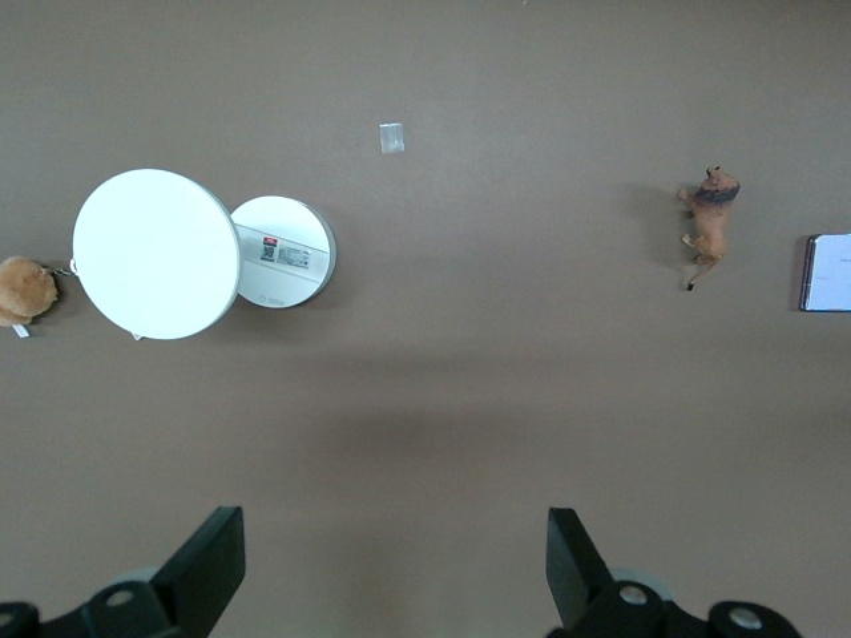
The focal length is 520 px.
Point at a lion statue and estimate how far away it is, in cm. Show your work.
Location: (710, 205)
Edge pixels: (708, 169), (714, 265)
Size in the image = sqrt((714 - 708)^2 + (265 - 169)^2) = 96 px
Actual size: about 10.0 cm
Depth = focal length * actual size / size in the image = 520 * 10.0 / 96 = 54.2 cm
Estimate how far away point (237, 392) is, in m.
0.60
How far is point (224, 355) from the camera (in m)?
0.59
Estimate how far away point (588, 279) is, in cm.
57.5
